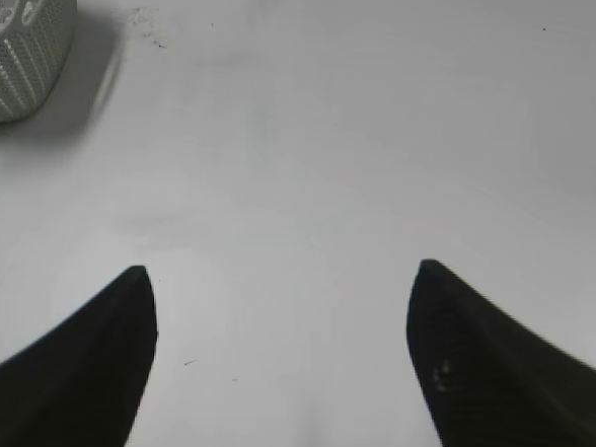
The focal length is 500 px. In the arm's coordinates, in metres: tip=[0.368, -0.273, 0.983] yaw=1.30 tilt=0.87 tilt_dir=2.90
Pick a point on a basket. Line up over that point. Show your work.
Basket: at (16, 45)
Going straight down, the gripper lands at: (293, 383)
Gap right in the image ≈ -0.166 m
Gap up in the image ≈ 0.193 m
Image right, in the arm's axes = (cos(yaw), sin(yaw)) = (cos(1.30), sin(1.30)) = (0.267, 0.964)
Image up, in the arm's axes = (-sin(yaw), cos(yaw)) = (-0.964, 0.267)
Move = gap right · image right + gap up · image up = -0.166 · (0.267, 0.964) + 0.193 · (-0.964, 0.267) = (-0.230, -0.108) m
Goal = tip + move = (0.368, -0.273) + (-0.230, -0.108) = (0.138, -0.381) m
Distance to move = √((-0.230)² + (-0.108)²) = 0.254 m
Lined up before the move (within 0.02 m)? 0.254 ≥ 0.02, so no
